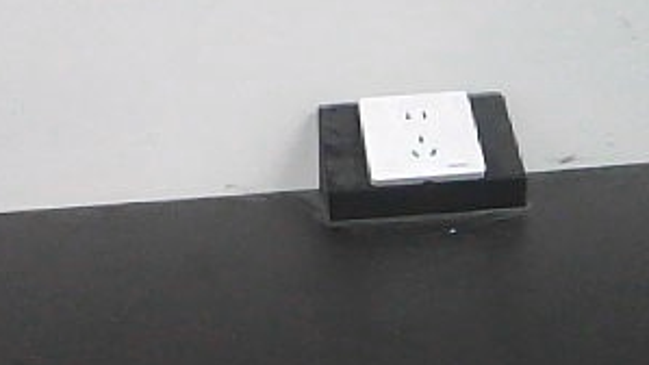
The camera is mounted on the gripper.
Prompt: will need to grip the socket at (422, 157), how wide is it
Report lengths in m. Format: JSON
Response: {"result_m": 0.08}

